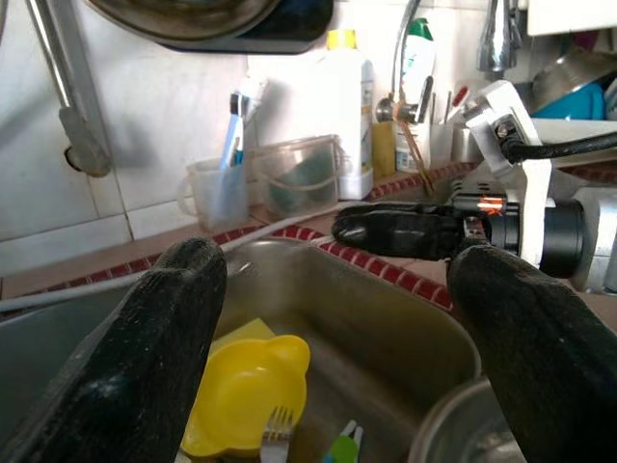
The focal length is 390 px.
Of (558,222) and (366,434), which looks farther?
(366,434)

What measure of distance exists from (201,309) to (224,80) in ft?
1.582

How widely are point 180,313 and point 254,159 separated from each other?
0.423 metres

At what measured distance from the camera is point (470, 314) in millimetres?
91

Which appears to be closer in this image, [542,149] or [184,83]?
[542,149]

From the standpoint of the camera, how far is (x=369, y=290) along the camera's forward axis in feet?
1.297

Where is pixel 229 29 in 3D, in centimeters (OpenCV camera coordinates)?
(-9.2, -22.7, 44.0)

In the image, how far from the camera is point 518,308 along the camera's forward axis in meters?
0.073

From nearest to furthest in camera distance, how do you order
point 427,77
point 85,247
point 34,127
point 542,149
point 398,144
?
point 542,149
point 34,127
point 85,247
point 427,77
point 398,144

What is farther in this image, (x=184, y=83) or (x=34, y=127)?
(x=184, y=83)

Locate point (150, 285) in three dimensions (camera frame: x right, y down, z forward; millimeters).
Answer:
(-30, 11, 72)

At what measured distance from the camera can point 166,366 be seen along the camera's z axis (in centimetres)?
6.5

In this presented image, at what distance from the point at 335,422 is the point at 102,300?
0.272m

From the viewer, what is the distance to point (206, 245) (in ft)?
0.324

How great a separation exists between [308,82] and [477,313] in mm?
526

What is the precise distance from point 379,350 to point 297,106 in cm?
36.8

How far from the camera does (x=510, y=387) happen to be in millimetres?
75

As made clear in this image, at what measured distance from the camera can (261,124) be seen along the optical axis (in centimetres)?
55.7

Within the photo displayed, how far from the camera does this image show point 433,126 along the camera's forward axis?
68.8 cm

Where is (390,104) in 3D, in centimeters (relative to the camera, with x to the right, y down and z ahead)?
(13.7, -21.4, 66.5)

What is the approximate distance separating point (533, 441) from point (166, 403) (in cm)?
6.5

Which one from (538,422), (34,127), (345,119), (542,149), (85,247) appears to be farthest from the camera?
(345,119)

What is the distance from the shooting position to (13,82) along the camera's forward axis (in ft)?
1.237
